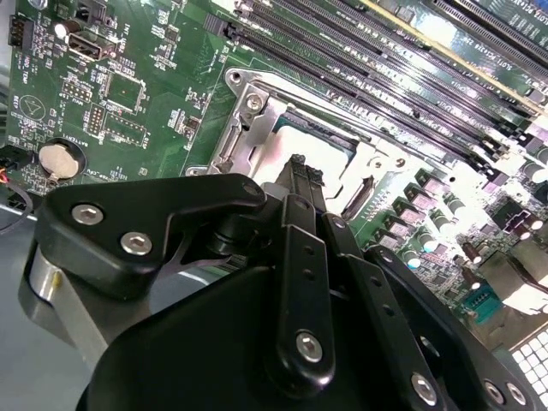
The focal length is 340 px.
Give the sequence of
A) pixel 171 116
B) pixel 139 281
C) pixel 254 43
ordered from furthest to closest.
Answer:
pixel 171 116 > pixel 254 43 > pixel 139 281

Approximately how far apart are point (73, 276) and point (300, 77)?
0.407 feet

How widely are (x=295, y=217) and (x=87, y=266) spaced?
62 millimetres

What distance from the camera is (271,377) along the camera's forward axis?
2.39 inches

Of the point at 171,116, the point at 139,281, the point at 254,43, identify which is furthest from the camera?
the point at 171,116

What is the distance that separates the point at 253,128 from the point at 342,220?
0.213 feet

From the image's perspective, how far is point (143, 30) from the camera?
148 millimetres

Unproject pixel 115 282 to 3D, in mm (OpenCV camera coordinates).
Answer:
(-32, 16, 68)

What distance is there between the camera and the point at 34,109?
0.548 feet

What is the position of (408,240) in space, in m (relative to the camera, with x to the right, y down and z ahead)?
(0.082, 0.022, 0.204)

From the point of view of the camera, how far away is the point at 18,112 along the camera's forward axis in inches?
6.63

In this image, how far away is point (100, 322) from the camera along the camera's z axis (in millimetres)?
65

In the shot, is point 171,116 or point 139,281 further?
point 171,116

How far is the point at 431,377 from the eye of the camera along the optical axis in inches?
2.67

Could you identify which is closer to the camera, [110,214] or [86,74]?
[110,214]

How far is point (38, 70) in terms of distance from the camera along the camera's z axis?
0.517 ft

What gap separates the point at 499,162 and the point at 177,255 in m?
0.155

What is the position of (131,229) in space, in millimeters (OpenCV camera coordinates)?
(-31, 6, 74)

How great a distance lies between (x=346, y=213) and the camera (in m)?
0.189

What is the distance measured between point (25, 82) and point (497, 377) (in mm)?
215

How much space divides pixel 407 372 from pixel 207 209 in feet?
0.202

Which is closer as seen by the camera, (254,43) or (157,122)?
(254,43)

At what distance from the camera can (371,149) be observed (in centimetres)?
16.8
